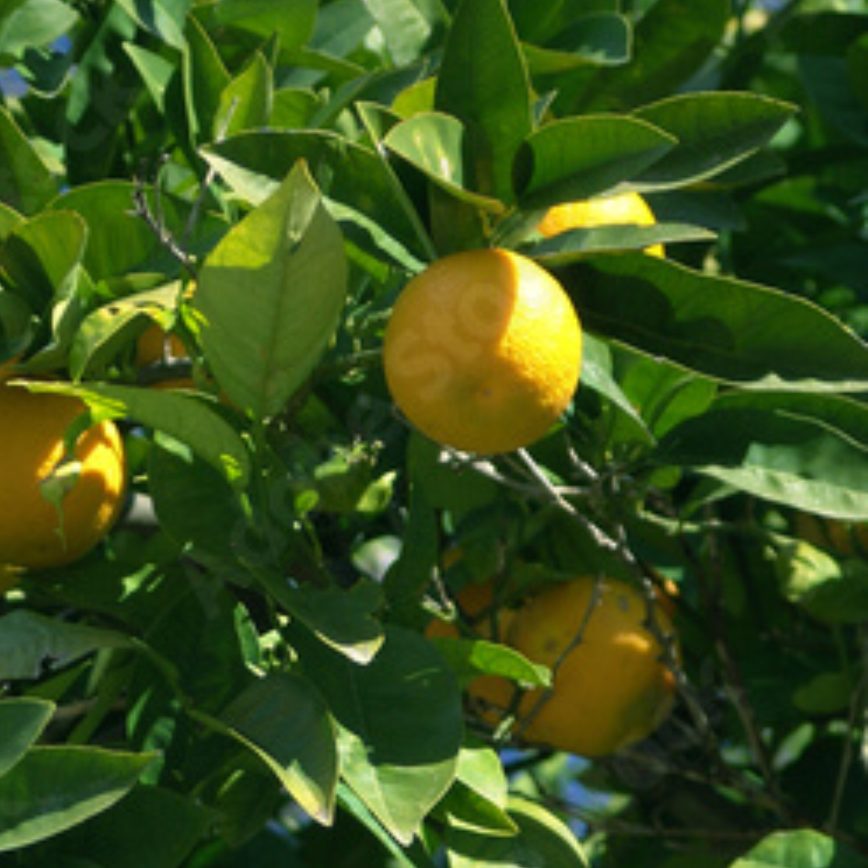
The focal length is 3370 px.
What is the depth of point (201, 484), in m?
1.30
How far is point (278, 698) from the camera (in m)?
1.25
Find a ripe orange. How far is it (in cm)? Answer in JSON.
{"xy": [484, 351], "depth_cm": 119.7}
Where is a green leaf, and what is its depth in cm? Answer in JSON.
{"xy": [271, 295], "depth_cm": 119.6}
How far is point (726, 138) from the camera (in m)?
1.30
